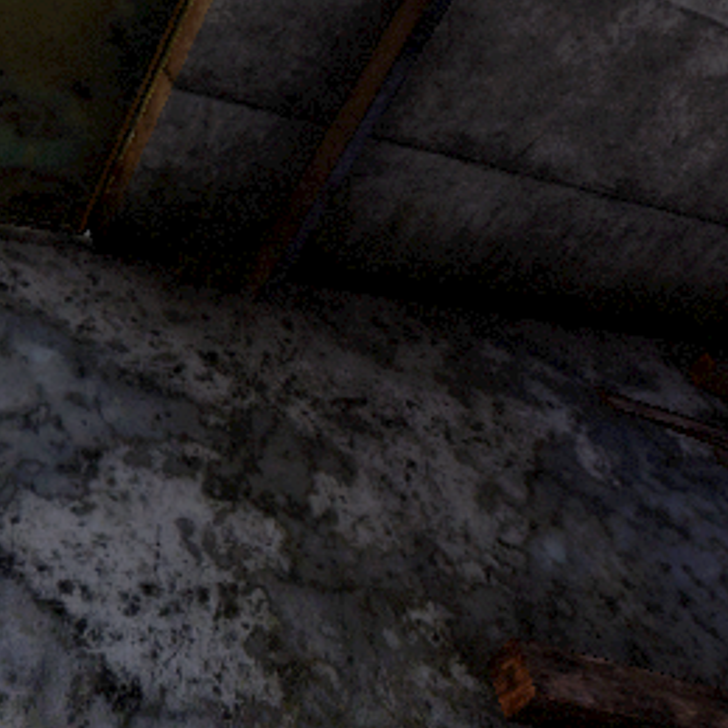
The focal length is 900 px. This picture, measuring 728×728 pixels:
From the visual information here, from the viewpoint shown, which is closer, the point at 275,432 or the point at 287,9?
the point at 287,9

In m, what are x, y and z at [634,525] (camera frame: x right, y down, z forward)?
(1.51, 0.87, 6.02)

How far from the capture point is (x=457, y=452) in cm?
560

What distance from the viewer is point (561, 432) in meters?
6.39

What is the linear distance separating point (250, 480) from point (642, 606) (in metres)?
2.28

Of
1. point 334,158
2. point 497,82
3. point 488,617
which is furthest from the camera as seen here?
point 497,82

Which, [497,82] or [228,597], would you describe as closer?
[228,597]

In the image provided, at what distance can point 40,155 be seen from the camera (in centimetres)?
468

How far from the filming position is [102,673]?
338 cm

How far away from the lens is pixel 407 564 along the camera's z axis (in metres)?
4.69

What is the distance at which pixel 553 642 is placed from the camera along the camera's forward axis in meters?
4.87

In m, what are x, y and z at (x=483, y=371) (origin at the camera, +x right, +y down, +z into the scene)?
(0.74, -0.01, 6.46)

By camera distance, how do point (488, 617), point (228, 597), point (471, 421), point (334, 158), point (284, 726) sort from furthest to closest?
point (471, 421) > point (334, 158) > point (488, 617) > point (228, 597) > point (284, 726)

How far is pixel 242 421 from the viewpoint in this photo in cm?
476

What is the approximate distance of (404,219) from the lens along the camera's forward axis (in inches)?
237

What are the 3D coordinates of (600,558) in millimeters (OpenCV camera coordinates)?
(1213, 990, 5585)

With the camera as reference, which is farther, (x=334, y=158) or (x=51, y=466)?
(x=334, y=158)

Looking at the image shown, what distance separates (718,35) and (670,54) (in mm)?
333

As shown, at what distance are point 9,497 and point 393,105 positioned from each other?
10.1ft

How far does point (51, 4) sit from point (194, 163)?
4.04 ft

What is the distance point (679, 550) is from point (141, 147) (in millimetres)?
3945

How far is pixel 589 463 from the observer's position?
20.6 feet

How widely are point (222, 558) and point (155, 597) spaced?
0.41 meters
